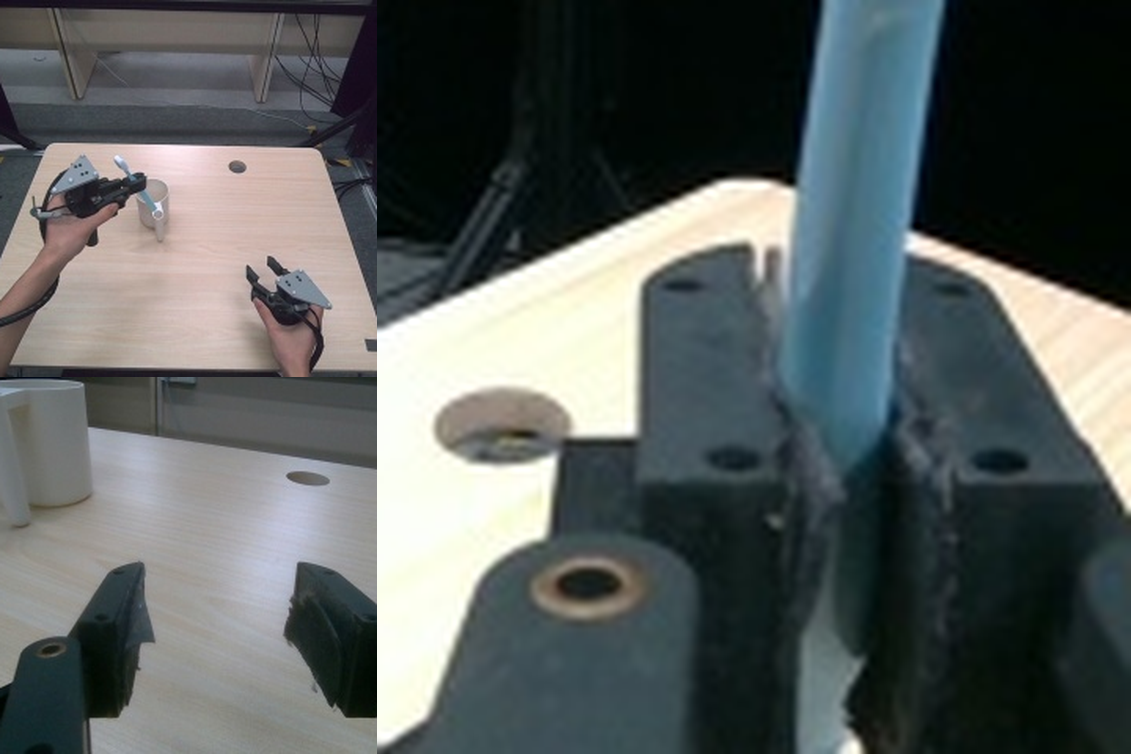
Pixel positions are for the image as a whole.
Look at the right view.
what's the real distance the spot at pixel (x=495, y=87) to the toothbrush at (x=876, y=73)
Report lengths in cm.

163 cm

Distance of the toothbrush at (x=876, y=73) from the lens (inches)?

3 in

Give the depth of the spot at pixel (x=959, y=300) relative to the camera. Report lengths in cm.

11 cm

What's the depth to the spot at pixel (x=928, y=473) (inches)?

3 in

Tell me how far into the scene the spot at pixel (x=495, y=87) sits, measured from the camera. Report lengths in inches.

65 in

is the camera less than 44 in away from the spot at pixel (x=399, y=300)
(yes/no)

no

